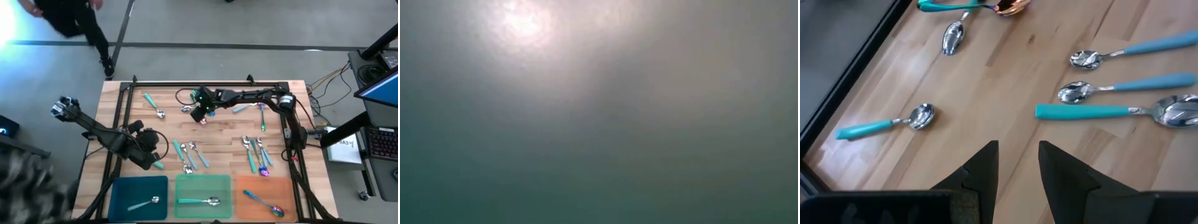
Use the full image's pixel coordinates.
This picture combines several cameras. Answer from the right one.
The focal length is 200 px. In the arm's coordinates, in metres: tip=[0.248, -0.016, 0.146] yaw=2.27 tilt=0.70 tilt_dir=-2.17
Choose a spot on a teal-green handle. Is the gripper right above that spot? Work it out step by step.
Teal-green handle: pixel (1111, 112)
Spot straight below the gripper: (1036, 167)
Gap right in the picture ~ 0.093 m
Gap up in the picture ~ 0.063 m
Picture right, in the arm's axes = (cos(yaw), sin(yaw)) = (cos(2.27), sin(2.27)) = (-0.644, 0.765)
Picture up, in the arm's axes = (-sin(yaw), cos(yaw)) = (-0.765, -0.644)
Move = gap right * picture right + gap up * picture up = 0.093 * (-0.644, 0.765) + 0.063 * (-0.765, -0.644) = (-0.108, 0.031) m
Goal = tip + move = (0.248, -0.016) + (-0.108, 0.031) = (0.140, 0.015) m
Length of the move = sqrt((-0.108)**2 + 0.031**2) = 0.112 m
Lined up (within 0.02 m)? 0.112 >= 0.02, so no
